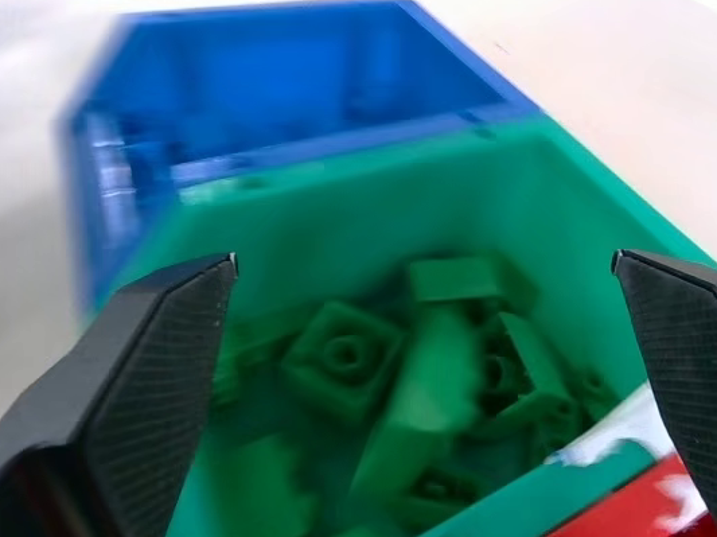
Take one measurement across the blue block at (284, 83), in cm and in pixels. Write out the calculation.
Actual size: about 18.3 cm
Edges: (70, 179), (433, 18)
Apparent size = sqrt((433 - 70)^2 + (179 - 18)^2) = 397 px
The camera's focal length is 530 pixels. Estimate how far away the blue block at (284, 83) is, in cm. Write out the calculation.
Distance = focal length * actual size / apparent size = 530 * 18.3 / 397 = 24.4 cm
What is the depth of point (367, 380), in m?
0.184
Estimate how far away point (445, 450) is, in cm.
17.2
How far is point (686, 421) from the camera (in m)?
0.079
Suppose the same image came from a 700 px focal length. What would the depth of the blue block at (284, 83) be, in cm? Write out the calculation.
Distance = focal length * actual size / apparent size = 700 * 18.3 / 397 = 32.3 cm
